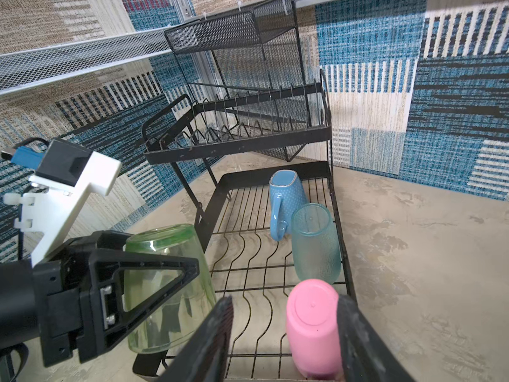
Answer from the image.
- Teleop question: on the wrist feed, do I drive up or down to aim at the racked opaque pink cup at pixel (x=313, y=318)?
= down
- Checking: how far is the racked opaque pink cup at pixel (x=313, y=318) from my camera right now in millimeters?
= 225
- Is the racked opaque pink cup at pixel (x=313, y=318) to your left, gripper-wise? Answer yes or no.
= No
